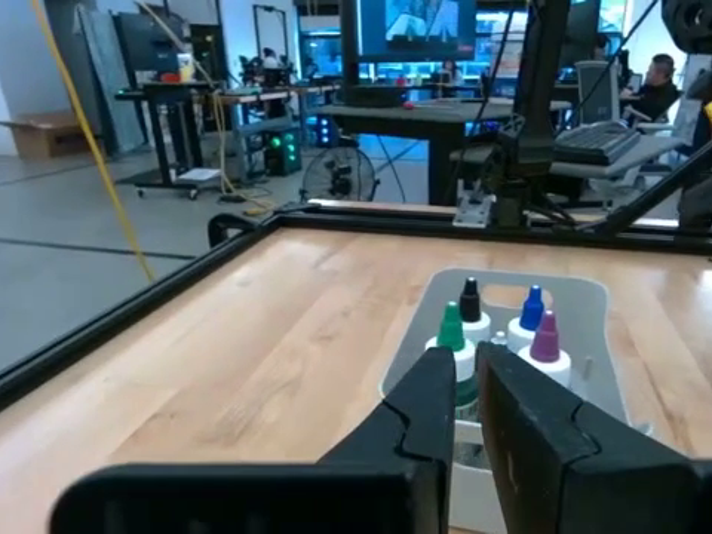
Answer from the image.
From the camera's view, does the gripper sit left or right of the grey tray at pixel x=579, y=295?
left

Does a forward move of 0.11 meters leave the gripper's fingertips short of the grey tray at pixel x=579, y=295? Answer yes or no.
yes

